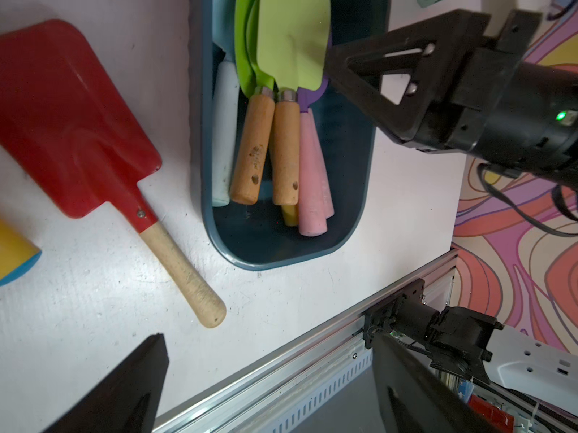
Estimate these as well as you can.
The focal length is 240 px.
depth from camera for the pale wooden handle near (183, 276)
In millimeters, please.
174 mm
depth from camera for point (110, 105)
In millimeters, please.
144 mm
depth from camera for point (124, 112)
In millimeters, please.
148 mm
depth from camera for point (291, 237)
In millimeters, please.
231 mm
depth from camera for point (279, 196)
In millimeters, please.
203 mm
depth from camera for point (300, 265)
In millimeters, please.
300 mm
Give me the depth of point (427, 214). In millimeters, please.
510 mm
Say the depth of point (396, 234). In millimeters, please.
443 mm
